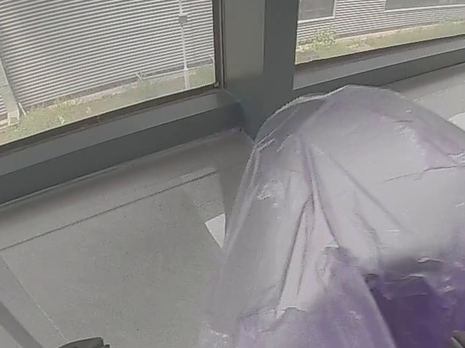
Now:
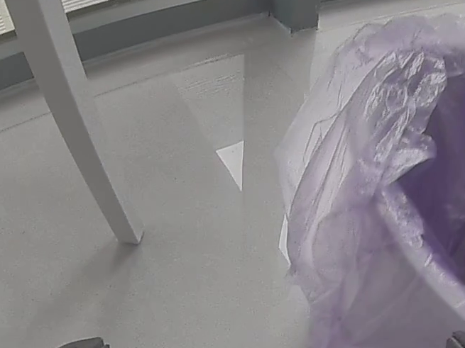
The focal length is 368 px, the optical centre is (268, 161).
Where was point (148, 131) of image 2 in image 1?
[112, 272]
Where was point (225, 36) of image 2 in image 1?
[195, 156]
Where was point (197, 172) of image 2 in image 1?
[160, 322]
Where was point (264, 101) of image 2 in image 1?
[231, 235]
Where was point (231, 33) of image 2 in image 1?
[201, 152]
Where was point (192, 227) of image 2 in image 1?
out of view
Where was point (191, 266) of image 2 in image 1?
out of view
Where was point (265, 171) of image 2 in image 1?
[230, 320]
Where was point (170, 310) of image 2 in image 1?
out of view
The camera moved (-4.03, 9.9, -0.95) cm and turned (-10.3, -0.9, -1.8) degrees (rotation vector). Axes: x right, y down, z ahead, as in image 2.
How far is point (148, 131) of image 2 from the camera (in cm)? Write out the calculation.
Same point in image 1: (112, 272)
Lens distortion: too large to triangulate
Depth by eye ≈ 49.1 cm
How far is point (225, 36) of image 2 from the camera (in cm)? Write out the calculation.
Same point in image 1: (195, 156)
Lens distortion: too large to triangulate
Depth by eye ≈ 64.8 cm
